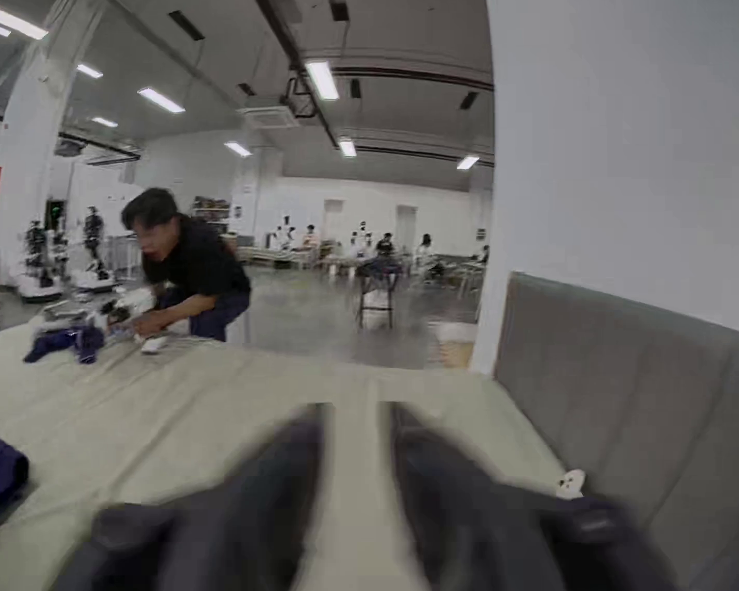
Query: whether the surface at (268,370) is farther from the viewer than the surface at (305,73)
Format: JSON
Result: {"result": false}
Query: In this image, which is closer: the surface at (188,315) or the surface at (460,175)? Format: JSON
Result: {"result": "surface at (188,315)"}
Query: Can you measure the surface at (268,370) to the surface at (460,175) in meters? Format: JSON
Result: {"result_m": 8.24}
